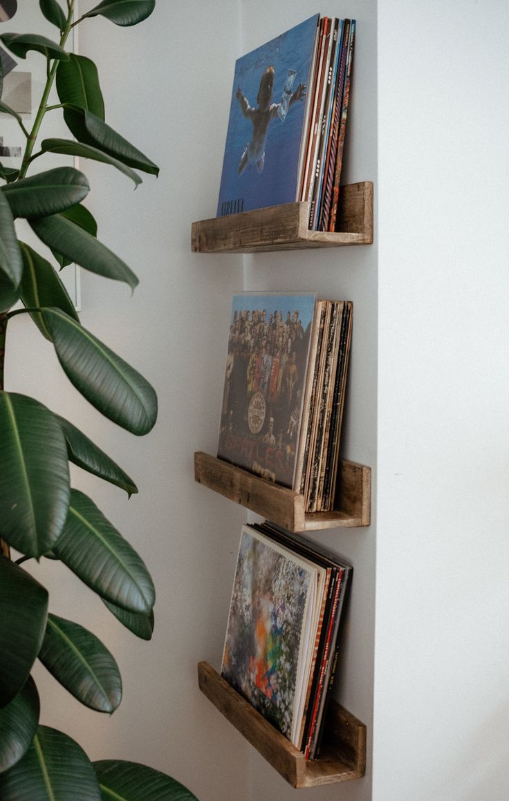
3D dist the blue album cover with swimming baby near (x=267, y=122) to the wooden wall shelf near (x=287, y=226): 0.23 meters.
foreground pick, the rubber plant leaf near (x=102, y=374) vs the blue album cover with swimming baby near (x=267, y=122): The rubber plant leaf.
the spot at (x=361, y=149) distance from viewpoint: 1.79 meters.
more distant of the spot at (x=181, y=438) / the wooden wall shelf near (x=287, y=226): The spot at (x=181, y=438).
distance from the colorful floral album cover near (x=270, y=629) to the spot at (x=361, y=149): 0.75 meters.
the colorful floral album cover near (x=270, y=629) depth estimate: 1.94 meters.
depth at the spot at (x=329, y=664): 1.86 meters.
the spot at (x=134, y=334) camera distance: 2.12 meters.
